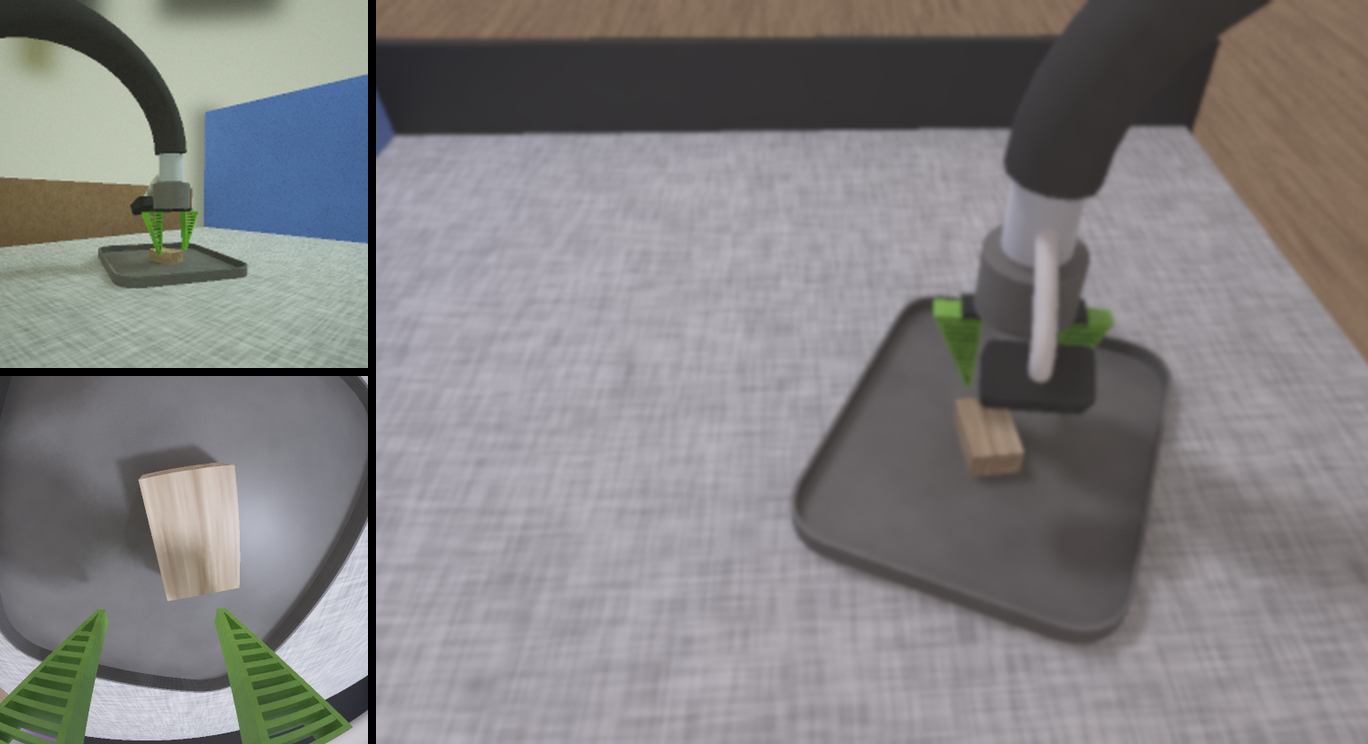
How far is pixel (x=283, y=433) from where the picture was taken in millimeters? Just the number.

85

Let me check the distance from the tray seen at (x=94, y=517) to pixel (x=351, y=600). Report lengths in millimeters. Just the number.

247

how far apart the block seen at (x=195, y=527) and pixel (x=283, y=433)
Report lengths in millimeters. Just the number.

73

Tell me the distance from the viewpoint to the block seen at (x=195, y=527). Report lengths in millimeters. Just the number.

83

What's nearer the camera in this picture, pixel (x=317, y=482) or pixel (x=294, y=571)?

pixel (x=317, y=482)

